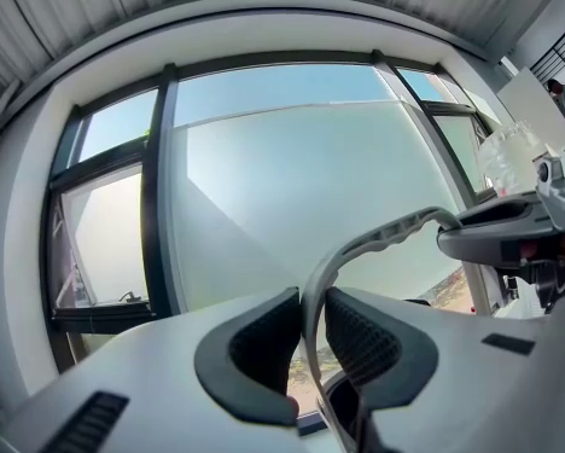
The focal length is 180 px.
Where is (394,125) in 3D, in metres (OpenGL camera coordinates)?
(0.736, 0.664, -0.951)

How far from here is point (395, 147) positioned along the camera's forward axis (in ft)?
3.01

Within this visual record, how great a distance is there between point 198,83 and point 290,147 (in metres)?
0.84

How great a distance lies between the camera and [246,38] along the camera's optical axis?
2.738ft

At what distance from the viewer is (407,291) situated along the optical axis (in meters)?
0.77

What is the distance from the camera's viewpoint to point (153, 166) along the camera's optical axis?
737 millimetres

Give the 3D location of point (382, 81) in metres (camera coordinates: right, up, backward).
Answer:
(0.785, 1.161, -1.050)

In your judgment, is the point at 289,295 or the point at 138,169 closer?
the point at 289,295

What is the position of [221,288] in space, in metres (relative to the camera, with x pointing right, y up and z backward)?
(-0.258, -0.262, -0.763)

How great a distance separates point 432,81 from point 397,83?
0.80m

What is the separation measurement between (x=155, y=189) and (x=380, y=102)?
1.47 meters

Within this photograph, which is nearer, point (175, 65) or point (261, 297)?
point (261, 297)

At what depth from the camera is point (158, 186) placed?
72.8 cm

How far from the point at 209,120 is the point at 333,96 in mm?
809

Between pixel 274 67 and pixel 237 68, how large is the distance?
272mm

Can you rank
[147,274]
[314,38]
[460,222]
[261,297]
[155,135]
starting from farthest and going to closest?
1. [314,38]
2. [155,135]
3. [147,274]
4. [460,222]
5. [261,297]

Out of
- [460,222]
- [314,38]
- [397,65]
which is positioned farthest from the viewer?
[397,65]

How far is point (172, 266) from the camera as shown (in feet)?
2.37

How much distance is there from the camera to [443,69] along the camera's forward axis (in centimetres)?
101.9

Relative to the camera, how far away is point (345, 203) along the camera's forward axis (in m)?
0.84

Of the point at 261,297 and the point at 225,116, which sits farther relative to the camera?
the point at 225,116

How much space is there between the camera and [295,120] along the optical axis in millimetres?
924

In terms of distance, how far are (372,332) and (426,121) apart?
141.7 cm
